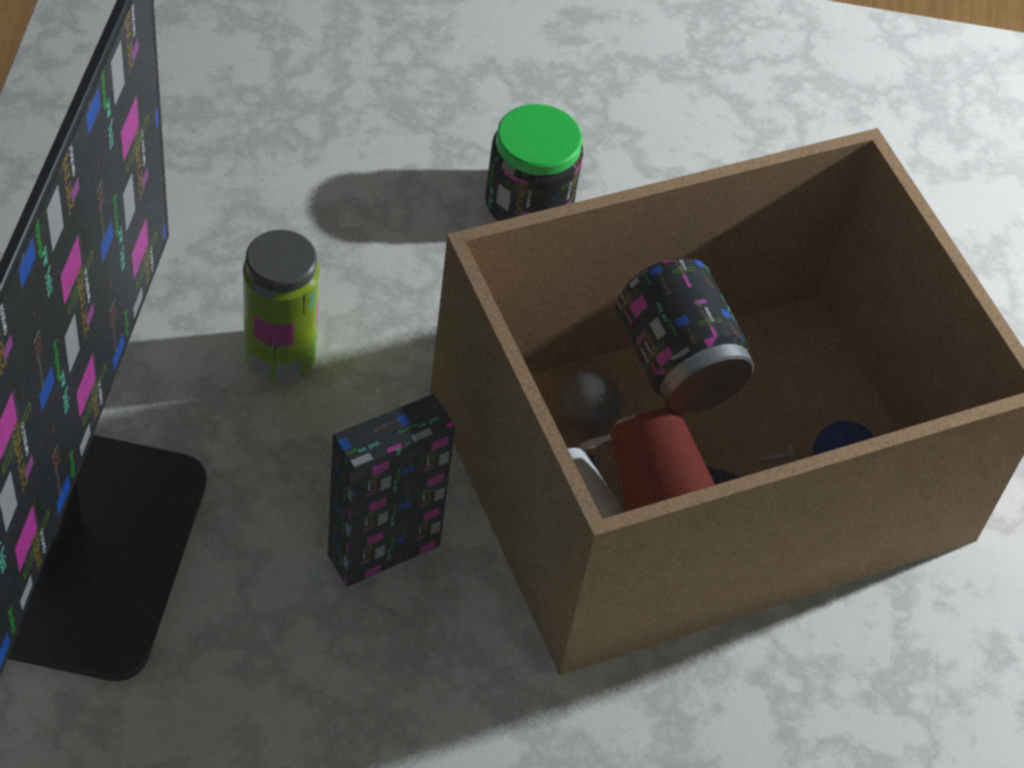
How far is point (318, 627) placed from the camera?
5.374 feet

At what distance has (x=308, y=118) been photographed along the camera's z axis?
1967 millimetres

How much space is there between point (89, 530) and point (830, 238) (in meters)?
0.71

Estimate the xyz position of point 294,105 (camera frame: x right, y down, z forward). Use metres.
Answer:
(-0.215, -0.276, 1.975)

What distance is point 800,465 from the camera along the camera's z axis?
1.51m

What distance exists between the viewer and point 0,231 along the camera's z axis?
1.85 meters

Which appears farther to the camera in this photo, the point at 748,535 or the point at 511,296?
the point at 511,296

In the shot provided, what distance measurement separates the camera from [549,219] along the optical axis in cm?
163.0

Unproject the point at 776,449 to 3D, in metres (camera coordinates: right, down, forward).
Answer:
(0.236, 0.059, 1.784)

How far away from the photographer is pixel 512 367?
153.8cm

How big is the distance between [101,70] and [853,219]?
71.1cm

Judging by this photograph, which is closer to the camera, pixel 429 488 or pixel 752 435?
pixel 429 488

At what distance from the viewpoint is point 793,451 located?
1.78 m

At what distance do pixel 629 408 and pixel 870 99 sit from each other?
48.9 cm

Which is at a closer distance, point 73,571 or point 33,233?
point 33,233

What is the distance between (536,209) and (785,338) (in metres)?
0.26

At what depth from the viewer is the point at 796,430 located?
179.8 centimetres

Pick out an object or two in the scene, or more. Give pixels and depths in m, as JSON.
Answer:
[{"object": "jar", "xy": [280, 305], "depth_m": 1.683}]
